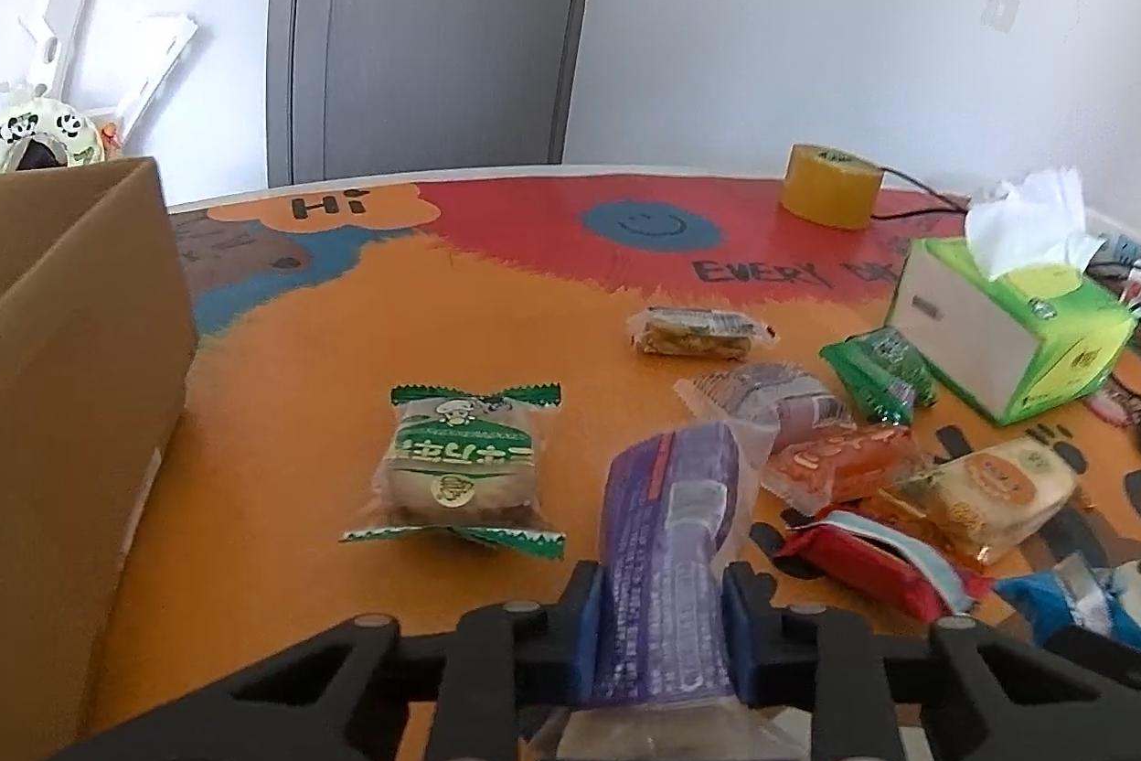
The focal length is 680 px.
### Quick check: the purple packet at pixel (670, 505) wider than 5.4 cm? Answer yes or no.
no

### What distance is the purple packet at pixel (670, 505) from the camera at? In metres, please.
About 0.147 m from the camera.

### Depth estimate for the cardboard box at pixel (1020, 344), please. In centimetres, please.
It's about 29.1 cm away.

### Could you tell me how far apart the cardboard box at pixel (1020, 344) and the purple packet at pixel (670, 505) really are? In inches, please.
I get 8.9 in.

